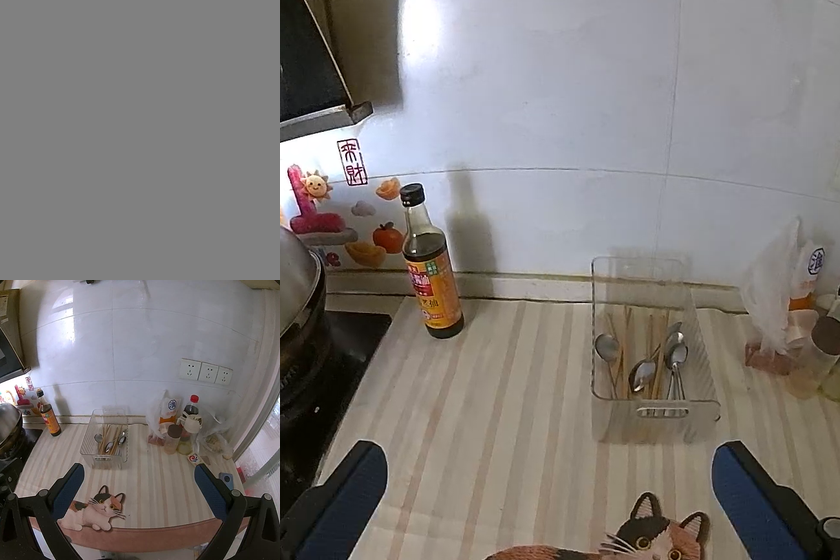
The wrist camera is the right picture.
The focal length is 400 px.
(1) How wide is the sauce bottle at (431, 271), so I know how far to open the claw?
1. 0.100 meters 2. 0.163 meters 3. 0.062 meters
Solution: 3.
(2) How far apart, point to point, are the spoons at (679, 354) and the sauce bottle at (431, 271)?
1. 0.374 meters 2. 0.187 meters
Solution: 1.
